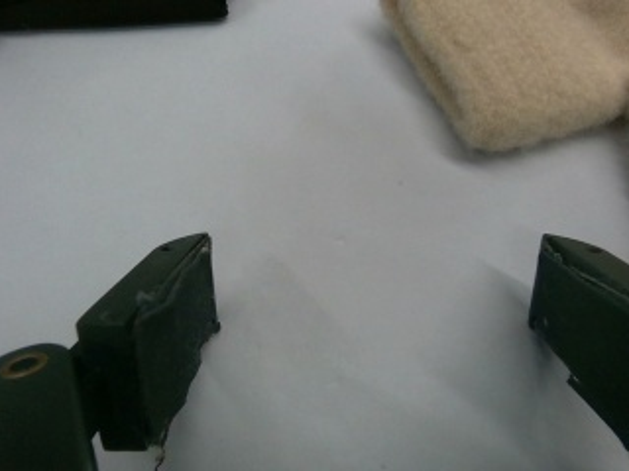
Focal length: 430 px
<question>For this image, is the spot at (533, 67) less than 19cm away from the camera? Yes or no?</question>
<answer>Yes.</answer>
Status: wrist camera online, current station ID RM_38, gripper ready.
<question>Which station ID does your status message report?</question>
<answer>RM_38</answer>
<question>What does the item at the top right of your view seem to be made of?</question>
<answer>Soft, fuzzy fabric</answer>
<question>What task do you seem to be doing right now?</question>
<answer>It isn't clear, but my open gripper is over a tabletop with nothing between its fingers, perhaps about to reach for something.</answer>
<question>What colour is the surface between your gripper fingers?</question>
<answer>The surface is a pale greyish white.</answer>
